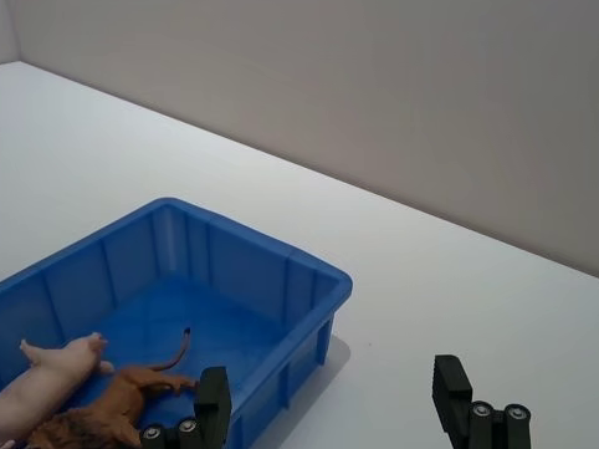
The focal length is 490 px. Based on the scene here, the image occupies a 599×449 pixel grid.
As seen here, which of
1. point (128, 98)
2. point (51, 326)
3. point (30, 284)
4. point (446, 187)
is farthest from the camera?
point (128, 98)

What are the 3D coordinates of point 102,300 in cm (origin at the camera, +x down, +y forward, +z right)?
(5.6, 36.4, -14.6)

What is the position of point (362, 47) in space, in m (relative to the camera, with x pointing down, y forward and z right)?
(-0.186, 0.523, 0.066)

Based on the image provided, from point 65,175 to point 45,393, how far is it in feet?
1.077

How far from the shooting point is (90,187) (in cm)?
54.0

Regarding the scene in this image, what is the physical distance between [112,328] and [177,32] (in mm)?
434

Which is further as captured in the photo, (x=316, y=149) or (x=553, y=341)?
(x=316, y=149)

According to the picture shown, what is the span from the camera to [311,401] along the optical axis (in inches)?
12.93

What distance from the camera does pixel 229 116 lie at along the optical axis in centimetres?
66.5

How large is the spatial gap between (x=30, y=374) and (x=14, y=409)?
2.3cm

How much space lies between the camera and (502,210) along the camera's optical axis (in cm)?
50.7

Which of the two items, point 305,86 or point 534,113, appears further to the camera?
point 305,86

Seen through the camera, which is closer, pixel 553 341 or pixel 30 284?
pixel 30 284

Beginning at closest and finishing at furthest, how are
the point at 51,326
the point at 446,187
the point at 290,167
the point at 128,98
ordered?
the point at 51,326 → the point at 446,187 → the point at 290,167 → the point at 128,98

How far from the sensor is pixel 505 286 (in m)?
0.445

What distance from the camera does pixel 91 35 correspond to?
74.4 cm

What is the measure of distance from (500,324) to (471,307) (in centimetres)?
2.8

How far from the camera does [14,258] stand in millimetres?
431

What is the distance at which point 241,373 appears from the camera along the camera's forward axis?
342mm

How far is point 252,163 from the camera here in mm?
618

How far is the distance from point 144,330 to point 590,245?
1.374 feet

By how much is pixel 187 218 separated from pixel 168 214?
18mm

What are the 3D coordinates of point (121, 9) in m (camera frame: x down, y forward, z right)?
(-0.292, 0.686, -0.242)
